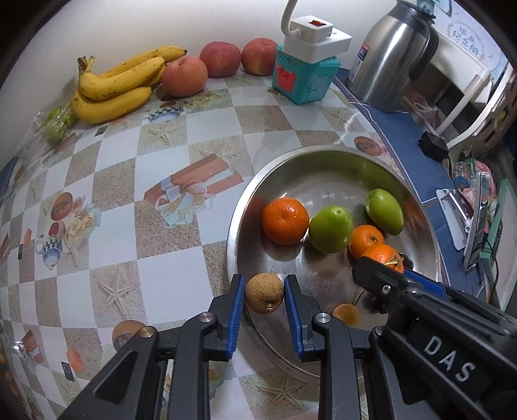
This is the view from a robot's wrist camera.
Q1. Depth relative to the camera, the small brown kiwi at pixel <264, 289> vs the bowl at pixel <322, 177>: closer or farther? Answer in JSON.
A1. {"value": "closer"}

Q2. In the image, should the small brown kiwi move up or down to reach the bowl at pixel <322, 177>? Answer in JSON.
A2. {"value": "up"}

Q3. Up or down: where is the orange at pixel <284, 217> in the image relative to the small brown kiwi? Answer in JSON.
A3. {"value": "up"}

